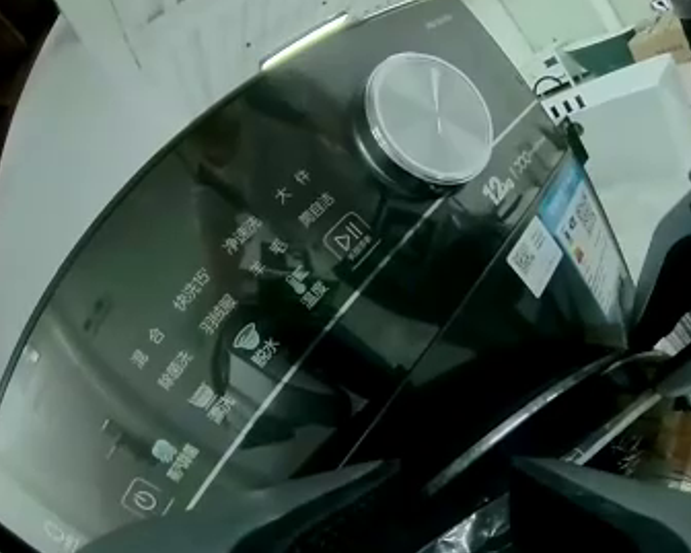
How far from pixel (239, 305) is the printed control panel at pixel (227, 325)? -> It's about 0.9 centimetres.
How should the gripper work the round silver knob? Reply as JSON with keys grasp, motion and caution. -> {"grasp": "close the fingers on opposite sides of the rim", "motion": "rotate about the knob's own axis", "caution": "grip lightly and don't pull or pry it off the panel"}
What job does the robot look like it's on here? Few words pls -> Operating or loading a washing machine
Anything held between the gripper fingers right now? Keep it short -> Nothing visible between them
